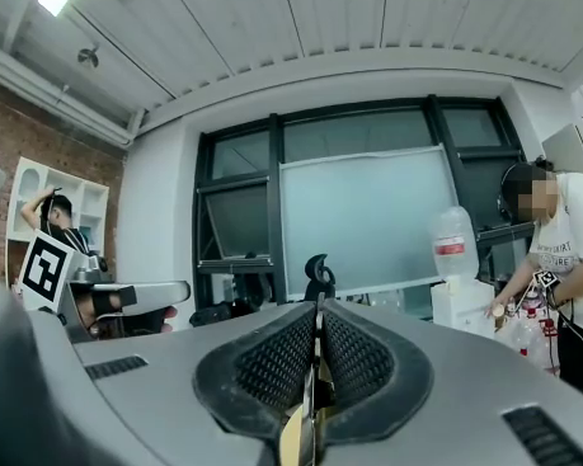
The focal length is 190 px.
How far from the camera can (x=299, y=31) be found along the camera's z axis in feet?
3.485

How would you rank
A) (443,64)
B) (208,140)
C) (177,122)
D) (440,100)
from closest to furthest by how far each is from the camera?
(443,64) < (440,100) < (177,122) < (208,140)

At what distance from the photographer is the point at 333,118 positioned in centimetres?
174.2

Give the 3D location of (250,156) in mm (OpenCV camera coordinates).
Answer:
(-462, -818, 2012)

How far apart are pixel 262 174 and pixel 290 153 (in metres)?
0.393

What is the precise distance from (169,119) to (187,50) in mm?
831

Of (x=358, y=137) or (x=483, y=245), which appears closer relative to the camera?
(x=483, y=245)

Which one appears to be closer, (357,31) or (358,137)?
(357,31)

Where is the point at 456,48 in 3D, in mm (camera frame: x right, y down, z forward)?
(1477, -1699, 888)

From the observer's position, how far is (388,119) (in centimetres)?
157.9

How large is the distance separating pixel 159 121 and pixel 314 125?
179.0 cm

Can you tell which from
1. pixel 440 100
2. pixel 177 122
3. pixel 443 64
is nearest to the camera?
pixel 443 64

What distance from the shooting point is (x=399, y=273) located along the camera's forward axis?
1.447m

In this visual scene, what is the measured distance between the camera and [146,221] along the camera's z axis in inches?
72.11

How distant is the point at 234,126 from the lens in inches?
76.52

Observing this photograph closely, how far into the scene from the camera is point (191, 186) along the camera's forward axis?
194.6 centimetres

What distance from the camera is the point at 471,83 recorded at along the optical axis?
1004 millimetres

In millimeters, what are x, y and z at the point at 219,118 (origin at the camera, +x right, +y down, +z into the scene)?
(-796, -1161, 1789)

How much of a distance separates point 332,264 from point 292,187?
784mm

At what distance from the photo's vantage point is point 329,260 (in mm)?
1626

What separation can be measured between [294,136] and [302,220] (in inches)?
35.93

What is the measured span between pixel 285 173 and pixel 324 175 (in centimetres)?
38.2

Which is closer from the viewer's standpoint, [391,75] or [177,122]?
[391,75]
